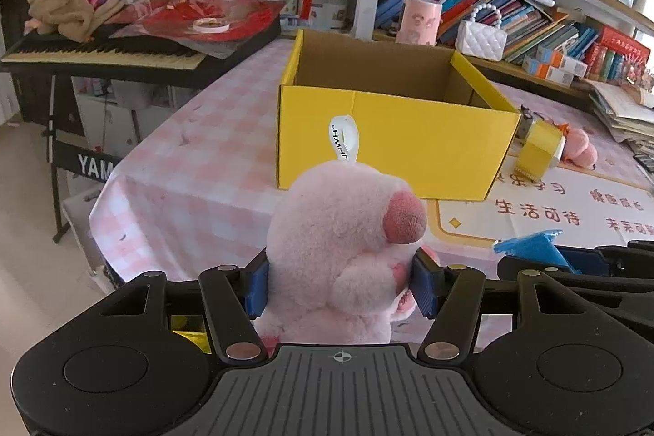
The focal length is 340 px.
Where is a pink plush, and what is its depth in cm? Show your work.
Pixel: (343, 243)
Edge pixels: (265, 247), (410, 269)
Size in pixels = sqrt((410 - 265)^2 + (269 - 247)^2) = 147 px
Actual size: about 5.5 cm
Depth = focal length * actual size / size in pixels = 340 * 5.5 / 147 = 12.7 cm
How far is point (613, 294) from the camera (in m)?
0.095
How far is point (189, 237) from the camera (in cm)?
36.1
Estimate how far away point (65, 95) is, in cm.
129.4
